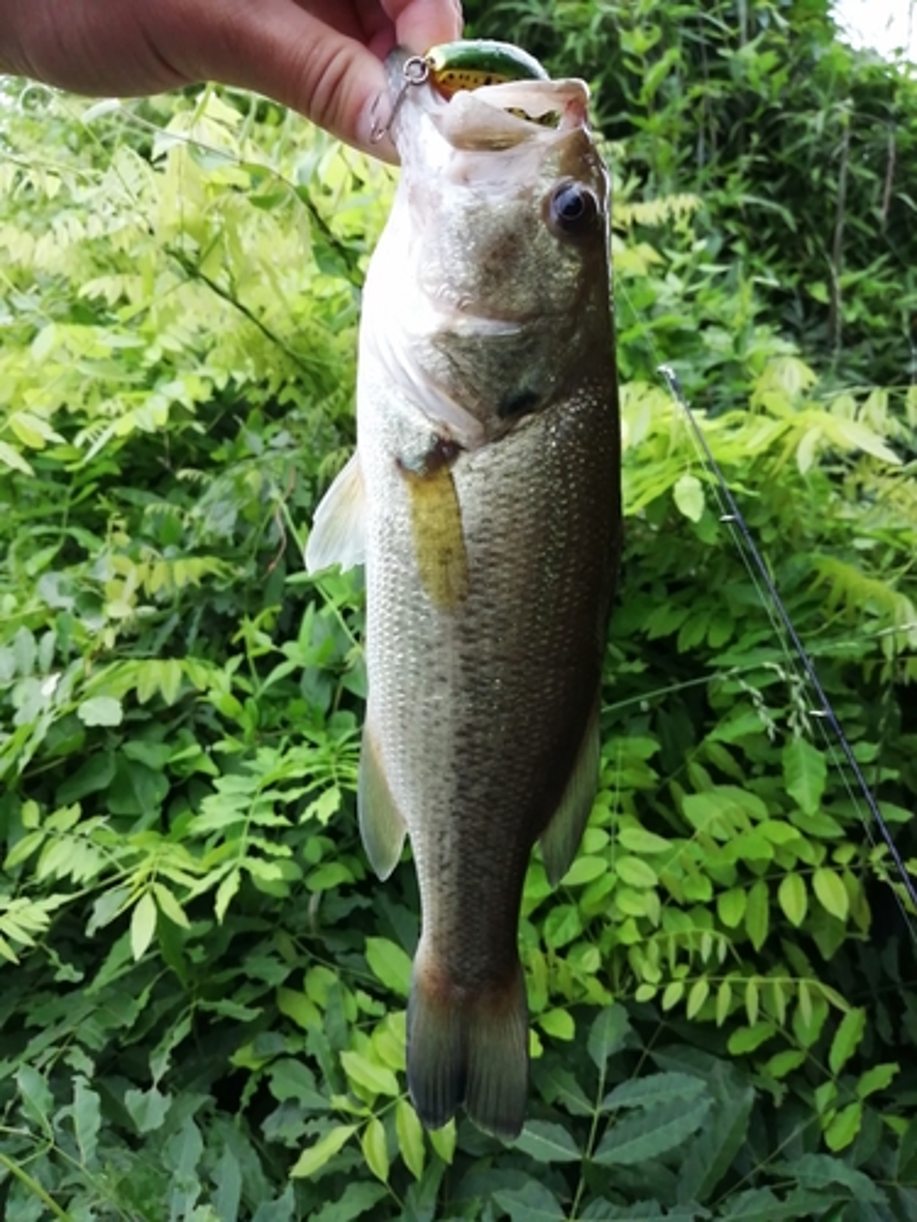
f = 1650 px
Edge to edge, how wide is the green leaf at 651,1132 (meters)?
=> To grasp the green leaf at 651,1132, the gripper must open about 0.021 m.
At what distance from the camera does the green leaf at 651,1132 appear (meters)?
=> The green leaf at 651,1132 is at a depth of 0.703 m.
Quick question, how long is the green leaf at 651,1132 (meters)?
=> The object referred to as the green leaf at 651,1132 is roughly 0.055 m long.
